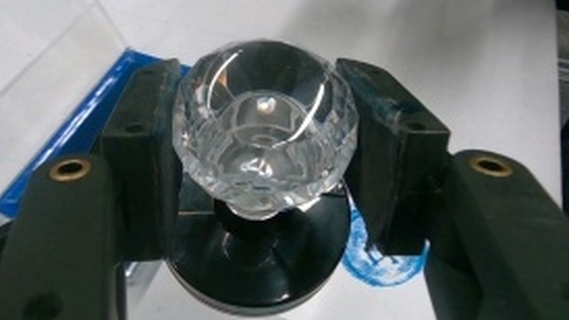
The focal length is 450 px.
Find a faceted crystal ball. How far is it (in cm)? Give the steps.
Location: (262, 109)
Edge pixels: (211, 54), (318, 197)
Span in the image = √((318 - 211)² + (197 - 54)²) = 179 px
Actual span ≈ 4.0 cm
Distance = focal length · actual span / span in the image = 450 · 4.0 / 179 = 10.1 cm
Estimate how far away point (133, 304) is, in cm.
21.3
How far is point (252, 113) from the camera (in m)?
0.09
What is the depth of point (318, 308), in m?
0.21
